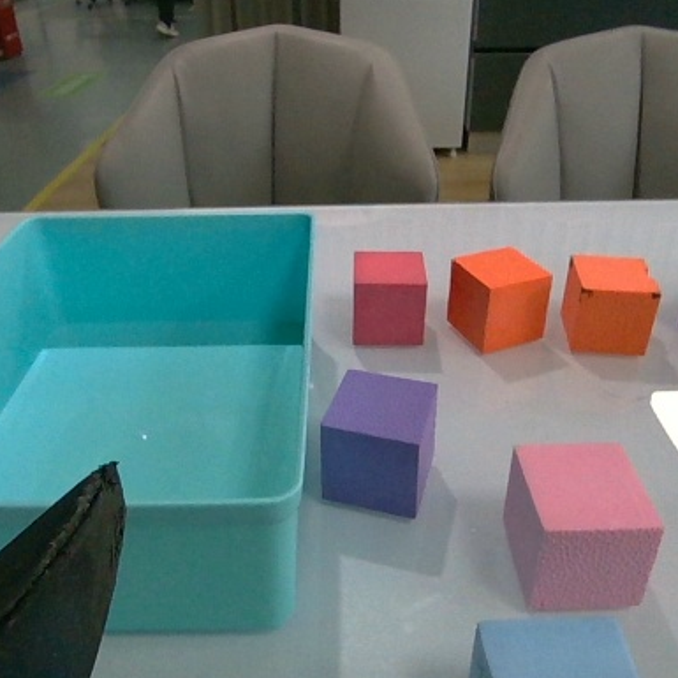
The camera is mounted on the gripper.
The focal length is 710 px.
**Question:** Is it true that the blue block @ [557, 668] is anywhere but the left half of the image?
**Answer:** Yes

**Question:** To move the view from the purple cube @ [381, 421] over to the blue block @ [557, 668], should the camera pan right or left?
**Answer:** Right

